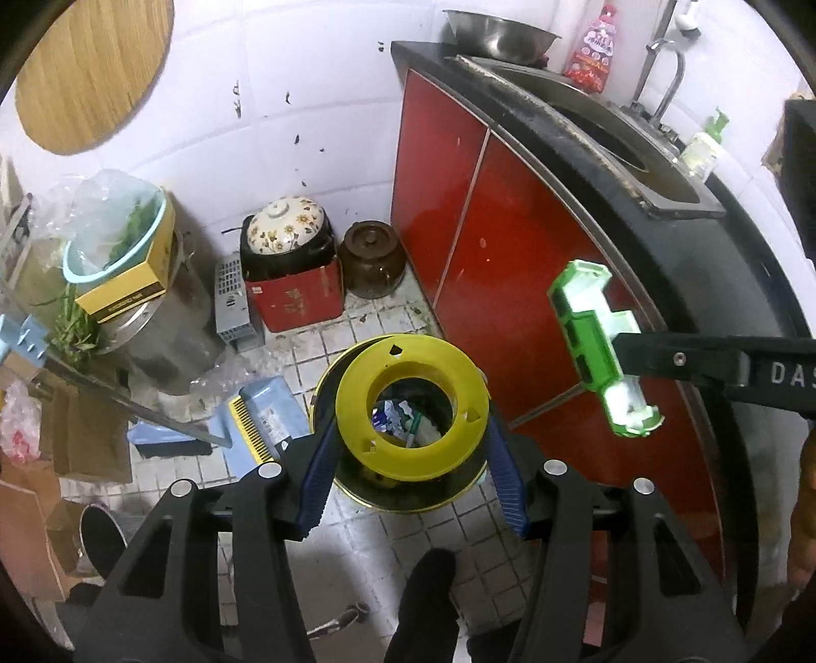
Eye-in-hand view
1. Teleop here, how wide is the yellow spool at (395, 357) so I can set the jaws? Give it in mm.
56
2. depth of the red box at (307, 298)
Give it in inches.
33.7
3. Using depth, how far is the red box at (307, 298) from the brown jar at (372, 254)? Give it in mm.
226
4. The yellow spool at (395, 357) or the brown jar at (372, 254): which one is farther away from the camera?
brown jar
